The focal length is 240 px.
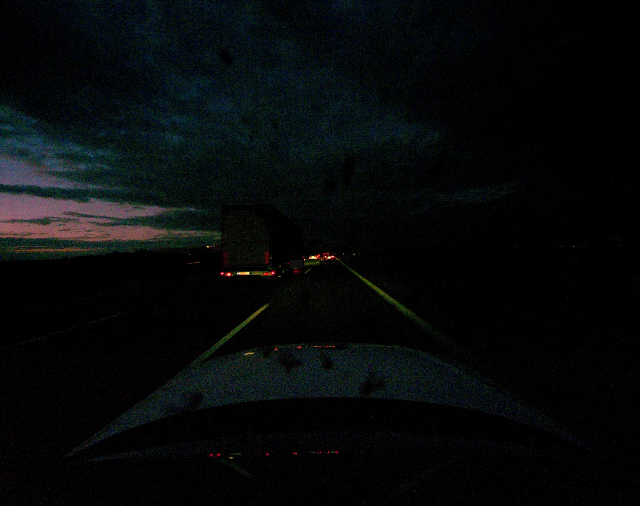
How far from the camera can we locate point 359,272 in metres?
17.9

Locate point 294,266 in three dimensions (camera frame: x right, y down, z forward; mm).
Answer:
(-2649, 1281, 21199)

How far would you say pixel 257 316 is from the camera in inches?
233

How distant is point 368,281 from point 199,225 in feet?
27.8

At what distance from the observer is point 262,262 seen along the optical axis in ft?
34.4

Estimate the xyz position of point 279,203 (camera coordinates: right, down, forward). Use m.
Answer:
(-1.97, -2.05, 10.46)

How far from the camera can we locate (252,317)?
577cm

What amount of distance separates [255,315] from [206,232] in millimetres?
6172

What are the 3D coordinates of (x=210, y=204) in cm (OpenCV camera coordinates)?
(-494, -204, 1042)

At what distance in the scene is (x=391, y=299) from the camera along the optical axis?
300 inches

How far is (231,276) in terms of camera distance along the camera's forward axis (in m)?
10.6

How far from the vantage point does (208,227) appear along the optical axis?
10506 millimetres

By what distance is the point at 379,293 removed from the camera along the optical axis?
875cm

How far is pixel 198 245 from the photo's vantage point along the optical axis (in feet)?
34.1

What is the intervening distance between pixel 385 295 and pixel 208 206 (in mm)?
8312
